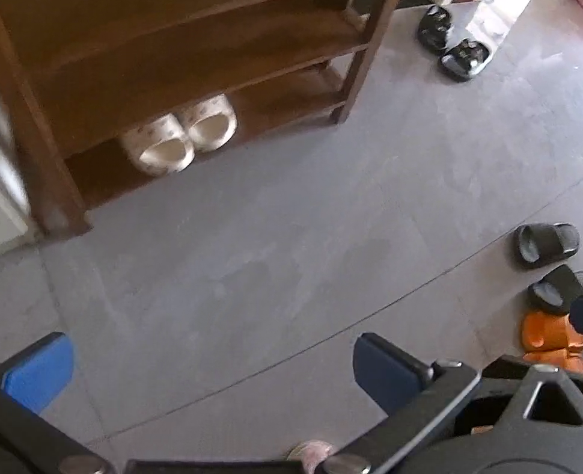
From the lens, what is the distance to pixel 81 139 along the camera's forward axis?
60.5 centimetres

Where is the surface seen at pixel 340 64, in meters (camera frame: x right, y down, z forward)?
(0.133, -0.429, 1.070)

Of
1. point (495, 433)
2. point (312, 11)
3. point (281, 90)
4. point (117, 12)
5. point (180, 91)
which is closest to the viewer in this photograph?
point (495, 433)

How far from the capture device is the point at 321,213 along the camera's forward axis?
947mm

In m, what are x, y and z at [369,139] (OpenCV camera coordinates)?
(0.189, -0.230, 1.045)

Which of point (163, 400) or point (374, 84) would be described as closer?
point (163, 400)

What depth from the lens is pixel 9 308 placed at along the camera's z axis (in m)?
0.747

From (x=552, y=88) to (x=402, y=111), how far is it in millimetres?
672

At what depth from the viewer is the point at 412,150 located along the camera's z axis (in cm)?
105.8

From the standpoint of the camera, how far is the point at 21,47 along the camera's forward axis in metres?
0.440

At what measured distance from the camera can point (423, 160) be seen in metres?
1.052

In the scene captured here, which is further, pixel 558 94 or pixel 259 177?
pixel 558 94

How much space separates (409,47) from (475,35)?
31.7cm

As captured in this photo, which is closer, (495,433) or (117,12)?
(495,433)

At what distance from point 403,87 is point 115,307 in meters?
0.898

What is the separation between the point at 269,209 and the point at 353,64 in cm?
35.1

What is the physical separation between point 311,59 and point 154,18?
0.337 m

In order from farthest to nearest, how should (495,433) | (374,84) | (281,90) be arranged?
(374,84) > (281,90) > (495,433)

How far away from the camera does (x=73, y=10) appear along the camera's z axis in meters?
0.474

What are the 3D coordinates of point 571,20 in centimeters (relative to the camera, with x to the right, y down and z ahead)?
(130.5, -93.5, 155.3)

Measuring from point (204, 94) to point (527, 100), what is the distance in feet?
3.496

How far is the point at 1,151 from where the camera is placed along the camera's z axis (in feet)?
2.146

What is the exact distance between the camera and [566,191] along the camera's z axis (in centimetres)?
111.4
